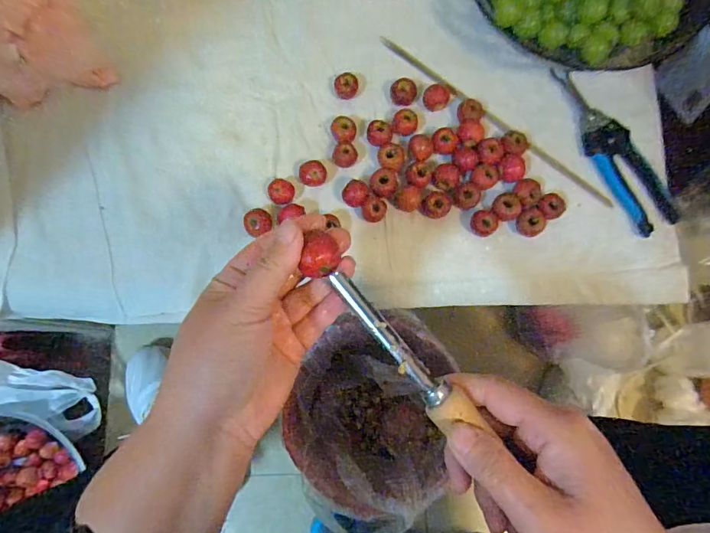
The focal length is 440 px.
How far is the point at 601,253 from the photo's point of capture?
0.431m

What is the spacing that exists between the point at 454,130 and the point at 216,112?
0.246 m

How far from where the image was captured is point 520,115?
1.496ft

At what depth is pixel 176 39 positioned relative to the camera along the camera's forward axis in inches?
18.42

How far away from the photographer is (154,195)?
0.440 meters

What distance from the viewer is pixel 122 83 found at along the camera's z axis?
0.462 metres

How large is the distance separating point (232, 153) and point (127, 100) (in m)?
0.126

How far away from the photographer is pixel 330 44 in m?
0.470

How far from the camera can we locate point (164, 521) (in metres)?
0.202

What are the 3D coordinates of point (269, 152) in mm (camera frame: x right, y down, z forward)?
(-86, -115, 447)

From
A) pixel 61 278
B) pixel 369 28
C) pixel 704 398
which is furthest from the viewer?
pixel 704 398

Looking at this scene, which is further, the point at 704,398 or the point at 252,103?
the point at 704,398

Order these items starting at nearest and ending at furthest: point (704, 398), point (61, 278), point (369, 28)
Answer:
point (61, 278) < point (369, 28) < point (704, 398)

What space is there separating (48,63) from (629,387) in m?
0.874

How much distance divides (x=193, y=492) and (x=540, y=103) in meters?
0.455

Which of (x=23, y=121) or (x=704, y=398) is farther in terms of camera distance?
(x=704, y=398)

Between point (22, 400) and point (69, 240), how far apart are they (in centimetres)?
33.1

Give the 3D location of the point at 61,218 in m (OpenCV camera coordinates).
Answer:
(-0.284, -0.046, 0.427)

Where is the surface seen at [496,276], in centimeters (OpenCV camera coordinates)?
(13.8, 1.0, 43.0)

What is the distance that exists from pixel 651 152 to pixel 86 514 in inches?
21.06

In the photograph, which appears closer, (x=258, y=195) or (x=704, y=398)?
(x=258, y=195)

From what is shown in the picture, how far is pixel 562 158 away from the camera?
439 mm

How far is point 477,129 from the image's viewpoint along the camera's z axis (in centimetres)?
43.7
